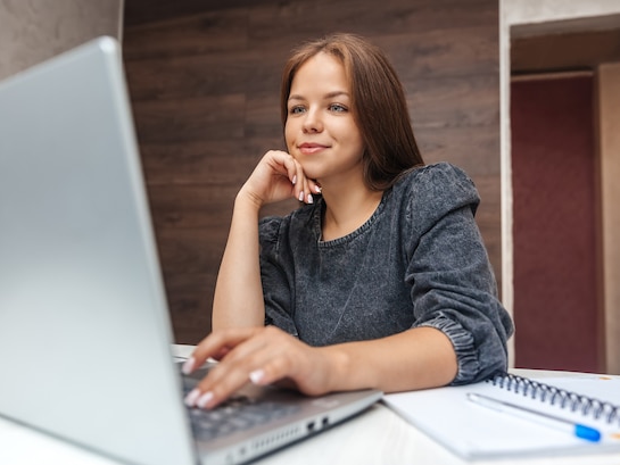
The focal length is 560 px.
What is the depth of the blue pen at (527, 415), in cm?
51.9
